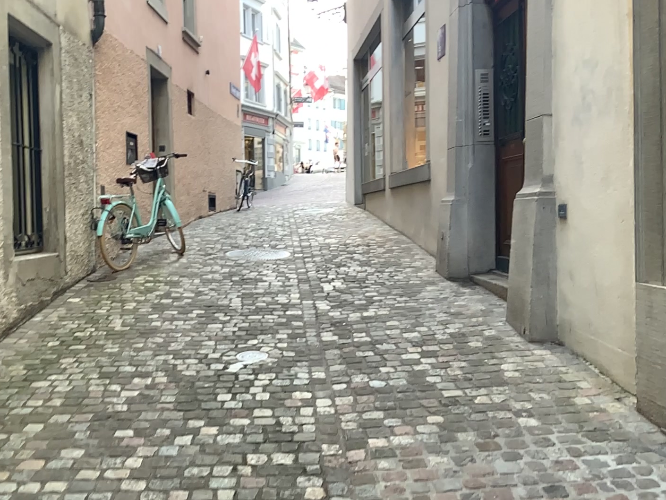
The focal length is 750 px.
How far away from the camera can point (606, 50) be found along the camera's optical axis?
149 inches

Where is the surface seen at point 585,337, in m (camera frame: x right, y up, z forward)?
(1.34, -0.46, 4.15)

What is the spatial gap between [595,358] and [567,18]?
190 centimetres

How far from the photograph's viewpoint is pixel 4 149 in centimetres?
484

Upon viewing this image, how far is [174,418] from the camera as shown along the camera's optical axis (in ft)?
11.3

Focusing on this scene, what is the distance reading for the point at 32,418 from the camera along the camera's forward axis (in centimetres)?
341

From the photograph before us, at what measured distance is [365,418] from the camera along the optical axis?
11.3ft

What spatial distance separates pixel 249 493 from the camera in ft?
9.05

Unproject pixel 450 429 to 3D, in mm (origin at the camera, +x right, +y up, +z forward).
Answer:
(504, -771, 3310)

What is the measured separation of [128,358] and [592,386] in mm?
2522

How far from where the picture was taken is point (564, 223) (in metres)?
4.43

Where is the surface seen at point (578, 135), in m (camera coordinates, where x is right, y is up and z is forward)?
(1.33, 0.62, 4.18)

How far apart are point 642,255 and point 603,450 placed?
86 cm

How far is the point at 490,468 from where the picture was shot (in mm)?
2931

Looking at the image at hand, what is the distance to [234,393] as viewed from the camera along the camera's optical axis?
149 inches
